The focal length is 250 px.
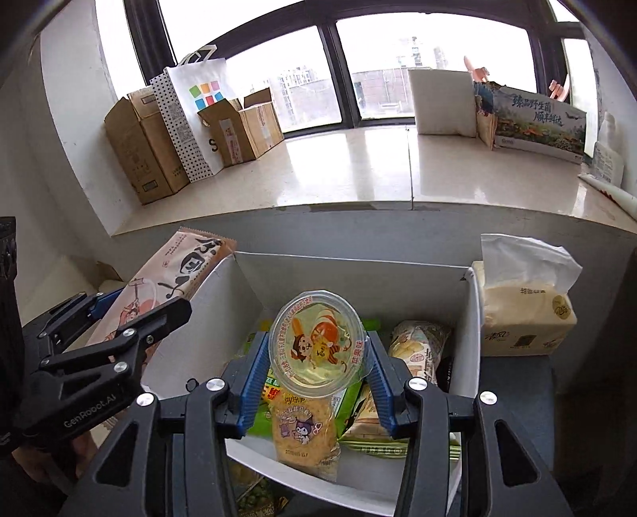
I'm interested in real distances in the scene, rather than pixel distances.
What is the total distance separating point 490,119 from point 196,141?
0.760 meters

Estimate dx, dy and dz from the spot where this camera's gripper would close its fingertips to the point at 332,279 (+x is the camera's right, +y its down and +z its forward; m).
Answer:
(0.019, -0.032, 0.140)

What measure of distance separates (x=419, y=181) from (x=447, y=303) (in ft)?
0.623

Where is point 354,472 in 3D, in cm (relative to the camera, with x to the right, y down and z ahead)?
(4.1, 19.6, 18.4)

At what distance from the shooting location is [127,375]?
8.0cm

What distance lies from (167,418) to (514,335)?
0.960 feet

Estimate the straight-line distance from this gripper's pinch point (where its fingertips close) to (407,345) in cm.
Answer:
10.5

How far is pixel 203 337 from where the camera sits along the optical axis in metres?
0.277

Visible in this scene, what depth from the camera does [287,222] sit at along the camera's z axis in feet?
1.201

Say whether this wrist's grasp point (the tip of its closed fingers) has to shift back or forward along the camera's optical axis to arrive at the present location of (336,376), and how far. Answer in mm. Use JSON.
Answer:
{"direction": "back", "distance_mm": 34}

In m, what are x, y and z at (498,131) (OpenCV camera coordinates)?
(0.411, -0.321, 0.356)

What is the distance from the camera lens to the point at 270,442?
0.742 ft

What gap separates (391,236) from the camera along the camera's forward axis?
32.2 centimetres

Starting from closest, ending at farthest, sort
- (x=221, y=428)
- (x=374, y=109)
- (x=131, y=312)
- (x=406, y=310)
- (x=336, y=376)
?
(x=221, y=428) → (x=336, y=376) → (x=131, y=312) → (x=406, y=310) → (x=374, y=109)

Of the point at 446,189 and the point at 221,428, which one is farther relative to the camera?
the point at 446,189

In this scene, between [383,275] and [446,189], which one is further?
[446,189]

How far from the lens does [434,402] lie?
6.6 centimetres

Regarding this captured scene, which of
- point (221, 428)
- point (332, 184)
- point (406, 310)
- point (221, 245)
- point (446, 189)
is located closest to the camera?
point (221, 428)

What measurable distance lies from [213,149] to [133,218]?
35.7 centimetres

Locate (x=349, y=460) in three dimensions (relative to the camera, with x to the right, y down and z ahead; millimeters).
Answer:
(36, 188, 195)

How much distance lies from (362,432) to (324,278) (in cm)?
17.3

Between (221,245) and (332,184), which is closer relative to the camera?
(221,245)

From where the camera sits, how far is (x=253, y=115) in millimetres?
602

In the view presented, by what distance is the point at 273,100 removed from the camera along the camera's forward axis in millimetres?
719

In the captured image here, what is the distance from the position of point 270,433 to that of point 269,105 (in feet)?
2.877

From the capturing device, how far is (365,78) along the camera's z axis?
0.587 meters

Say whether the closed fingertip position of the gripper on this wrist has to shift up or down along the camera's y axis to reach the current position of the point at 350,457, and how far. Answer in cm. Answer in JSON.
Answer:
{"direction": "down", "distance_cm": 14.9}
